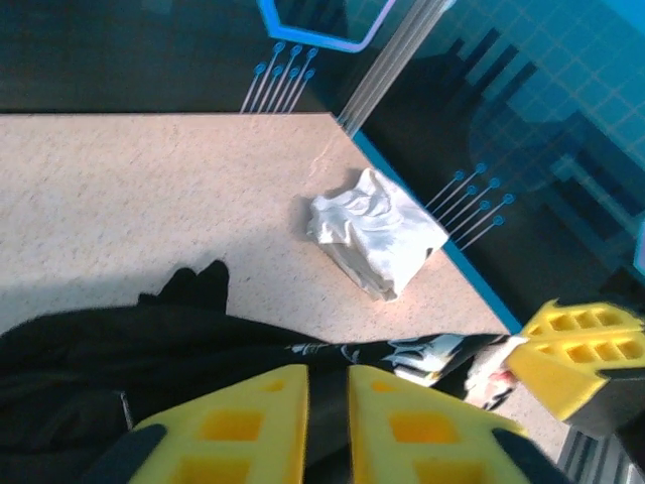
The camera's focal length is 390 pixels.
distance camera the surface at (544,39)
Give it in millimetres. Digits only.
594

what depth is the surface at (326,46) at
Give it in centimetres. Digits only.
65.2

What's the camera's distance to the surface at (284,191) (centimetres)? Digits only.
59.4

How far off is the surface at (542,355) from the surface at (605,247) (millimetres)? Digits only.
535

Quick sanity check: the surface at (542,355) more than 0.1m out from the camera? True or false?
True.

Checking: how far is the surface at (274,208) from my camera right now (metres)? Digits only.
0.560

